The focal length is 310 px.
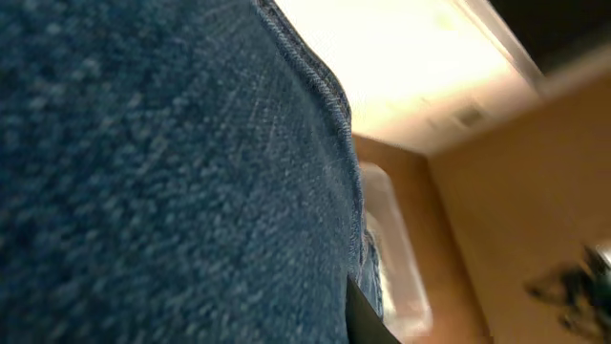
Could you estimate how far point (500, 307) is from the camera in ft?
2.96

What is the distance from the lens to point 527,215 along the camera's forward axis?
89.1cm

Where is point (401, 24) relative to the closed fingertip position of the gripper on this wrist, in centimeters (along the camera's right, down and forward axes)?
(15.5, -27.5, 40.5)

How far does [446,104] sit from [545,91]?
325 mm

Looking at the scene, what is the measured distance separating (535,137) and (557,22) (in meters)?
0.35

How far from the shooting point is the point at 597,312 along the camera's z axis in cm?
44.5

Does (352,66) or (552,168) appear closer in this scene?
(352,66)

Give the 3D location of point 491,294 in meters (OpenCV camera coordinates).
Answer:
(0.557, 0.367, 0.926)

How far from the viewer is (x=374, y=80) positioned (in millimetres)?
628

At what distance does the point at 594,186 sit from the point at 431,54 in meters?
0.61

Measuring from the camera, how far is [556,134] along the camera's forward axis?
870mm

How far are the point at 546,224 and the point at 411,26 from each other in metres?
0.72

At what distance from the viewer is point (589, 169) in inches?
31.81

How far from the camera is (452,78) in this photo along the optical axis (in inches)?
26.71

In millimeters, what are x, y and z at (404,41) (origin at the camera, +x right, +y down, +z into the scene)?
(171, -229, 539)

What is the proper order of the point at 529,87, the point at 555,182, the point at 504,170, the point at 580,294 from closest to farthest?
the point at 580,294
the point at 529,87
the point at 555,182
the point at 504,170

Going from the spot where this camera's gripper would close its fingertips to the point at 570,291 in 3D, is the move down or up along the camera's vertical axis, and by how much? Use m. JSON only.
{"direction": "down", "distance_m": 0.146}

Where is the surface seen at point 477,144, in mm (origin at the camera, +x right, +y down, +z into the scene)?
(567, -93, 1020)

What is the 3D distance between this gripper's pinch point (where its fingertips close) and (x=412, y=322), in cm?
48.6

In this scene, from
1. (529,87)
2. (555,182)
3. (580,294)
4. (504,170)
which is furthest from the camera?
(504,170)

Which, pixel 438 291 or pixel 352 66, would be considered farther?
pixel 438 291

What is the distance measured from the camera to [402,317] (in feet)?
1.68

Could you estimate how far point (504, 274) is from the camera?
0.91 meters

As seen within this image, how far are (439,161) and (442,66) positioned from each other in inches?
21.30

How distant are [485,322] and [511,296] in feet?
0.35
